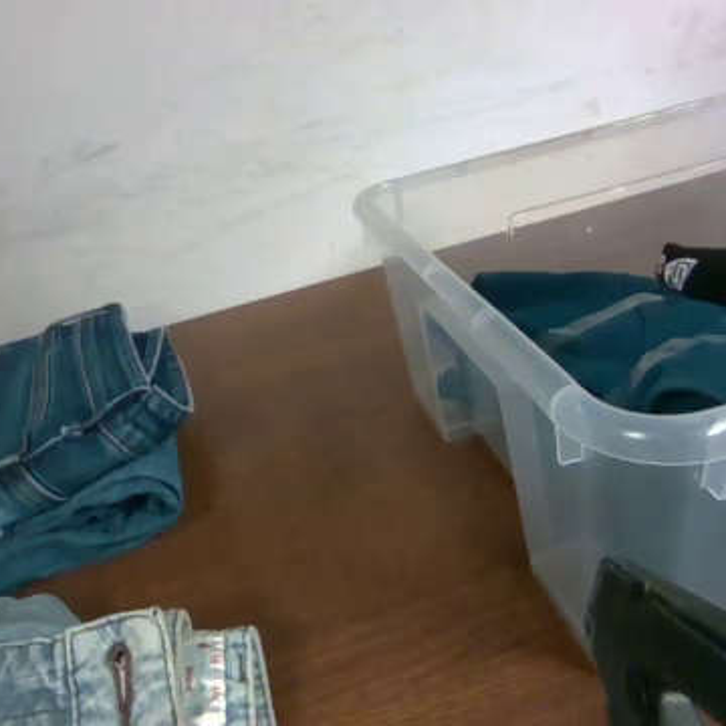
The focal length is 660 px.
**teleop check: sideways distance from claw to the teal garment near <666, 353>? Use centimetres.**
right: 16.6 centimetres

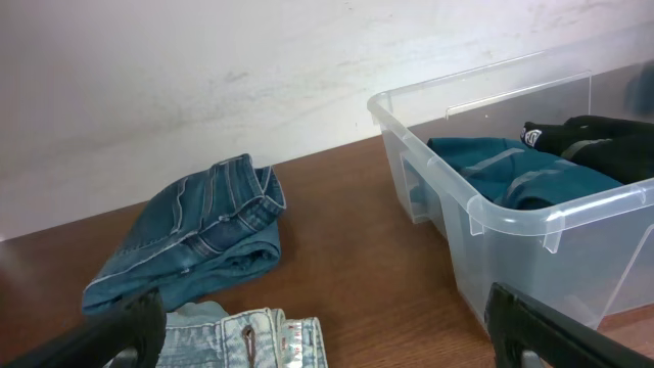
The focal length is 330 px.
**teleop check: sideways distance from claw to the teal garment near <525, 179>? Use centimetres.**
right: 16.6 centimetres

